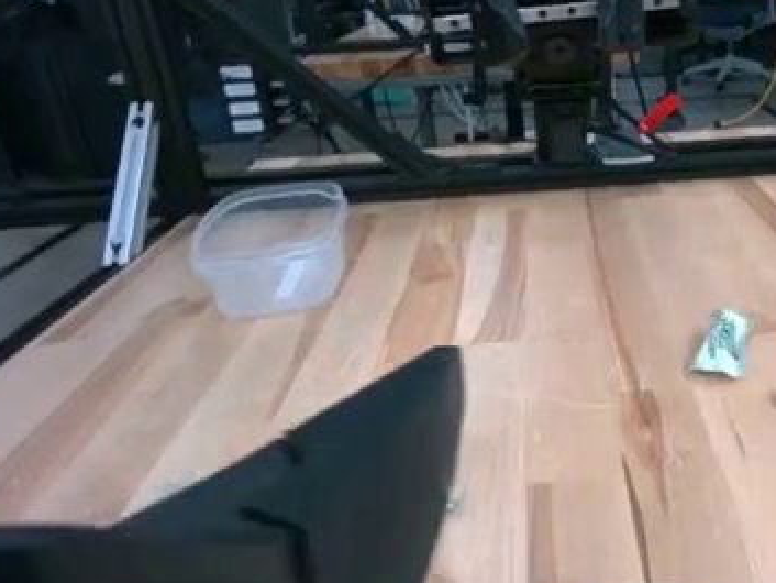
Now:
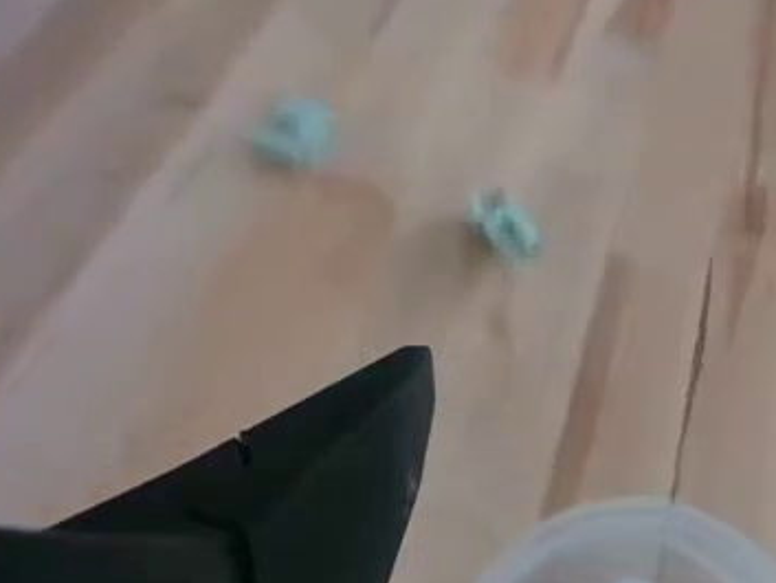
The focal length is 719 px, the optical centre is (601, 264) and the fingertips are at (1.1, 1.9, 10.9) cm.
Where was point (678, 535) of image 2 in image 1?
out of view
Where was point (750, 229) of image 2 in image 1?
[648, 423]
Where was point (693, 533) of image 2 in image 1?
out of view
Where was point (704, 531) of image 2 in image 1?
out of view
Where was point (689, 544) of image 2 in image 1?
out of view
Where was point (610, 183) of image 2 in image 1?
[511, 438]
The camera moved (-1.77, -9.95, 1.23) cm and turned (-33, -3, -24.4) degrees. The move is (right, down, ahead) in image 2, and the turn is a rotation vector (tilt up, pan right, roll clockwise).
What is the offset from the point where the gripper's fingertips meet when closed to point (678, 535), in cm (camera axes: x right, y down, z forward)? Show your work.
Match in image 1: out of view, so can't triangulate
Estimated depth: about 20.7 cm
Right of the camera = (x - centre x) * depth / focal length = (678 - 601) * 20.7 / 719 = 2.2 cm
Down from the camera = (y - centre y) * depth / focal length = (535 - 264) * 20.7 / 719 = 7.8 cm
Offset = (right, down, depth) - fingertips = (2.2, 7.8, 20.7) - (1.1, 1.9, 10.9) = (1.1, 5.9, 9.8) cm
Between the fingers? no
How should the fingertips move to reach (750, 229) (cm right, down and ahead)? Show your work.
Match in image 1: (648, 423)
Lens distortion: small
Without the rotation = (648, 423) rotated by (33, 3, 24.4) degrees = (707, 22)
Parallax in y = 22 - 229 = -207 px
Pixels from centre = 22 - 264 = -242 px
Depth = (focal length * move down - pixels from centre * move ahead) / parallax = (719 * (-9.95) - (-242) * 1.23) / (-207) = (-7154.05 - (-297.66)) / (-207) = -6856.39 / (-207) = 33.1 cm
Right of the camera = (x - centre x) * depth / focal length = (750 - 601) * 33.1 / 719 = 6.9 cm
Down from the camera = (y - centre y) * depth / focal length = (229 - 264) * 33.1 / 719 = -1.6 cm
Offset = (right, down, depth) - fingertips = (6.9, -1.6, 33.1) - (1.1, 1.9, 10.9) = (5.8, -3.5, 22.2) cm
Between the fingers? no
